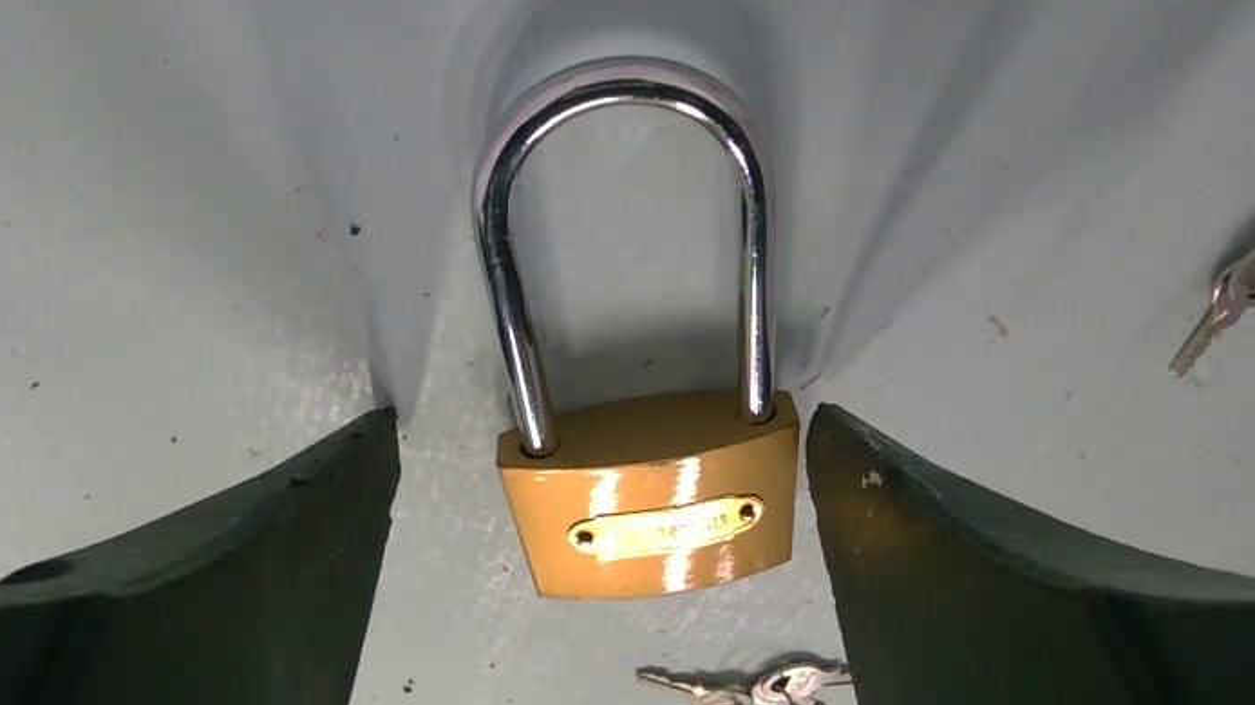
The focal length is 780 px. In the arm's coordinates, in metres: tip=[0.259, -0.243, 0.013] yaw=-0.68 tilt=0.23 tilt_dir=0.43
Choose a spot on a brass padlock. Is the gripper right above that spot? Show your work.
Brass padlock: at (650, 481)
Spot straight below the gripper: (601, 429)
Gap right in the picture ≈ 0.008 m
Gap up in the picture ≈ -0.003 m
Picture right, in the arm's axes = (cos(yaw), sin(yaw)) = (cos(-0.68), sin(-0.68)) = (0.778, -0.629)
Picture up, in the arm's axes = (-sin(yaw), cos(yaw)) = (0.629, 0.778)
Move = gap right × picture right + gap up × picture up = 0.008 × (0.778, -0.629) + (-0.003) × (0.629, 0.778) = (0.004, -0.007) m
Goal = tip + move = (0.259, -0.243) + (0.004, -0.007) = (0.263, -0.250) m
Distance to move = √(0.004² + (-0.007)²) = 0.008 m
Lined up (within 0.02 m)? 0.008 < 0.02, so yes
